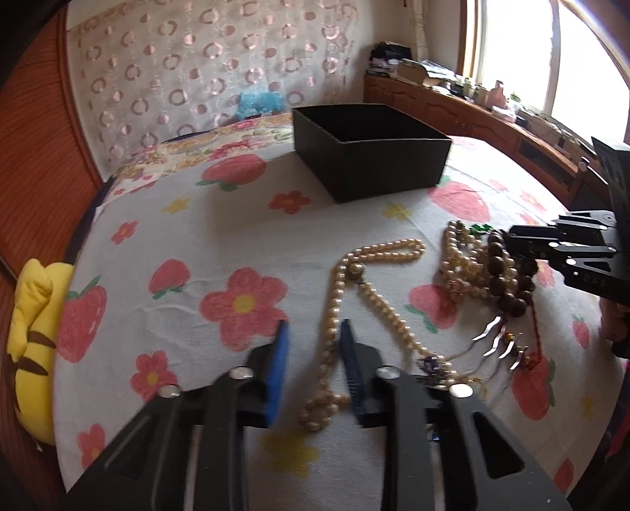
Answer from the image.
farther from camera: pixel x=192, y=143 or pixel x=384, y=289?
=> Pixel x=192, y=143
Tell me the distance from the viewpoint to pixel x=206, y=98. A rough figure will do.
=> 56 inches
Camera distance of pixel x=226, y=255? A rough figure will do.
=> 7 inches
Identify the one closer to the camera: pixel x=282, y=70 or pixel x=295, y=215.
=> Pixel x=295, y=215
Estimate depth: pixel x=469, y=312. A rough figure will do.
=> 5 inches
Please estimate how far pixel x=226, y=255 lies from pixel x=192, y=143. A rough figure will do.
=> 48 inches
